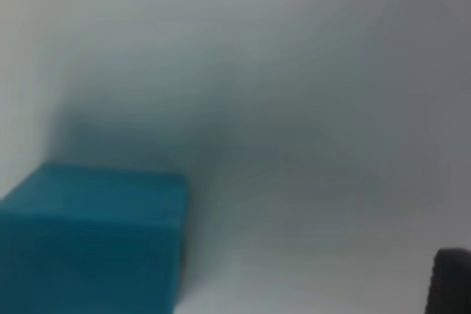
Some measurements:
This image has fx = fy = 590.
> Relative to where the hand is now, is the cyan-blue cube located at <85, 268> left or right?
Left.
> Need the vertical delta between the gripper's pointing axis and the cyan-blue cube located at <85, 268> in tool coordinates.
0.004 metres up.
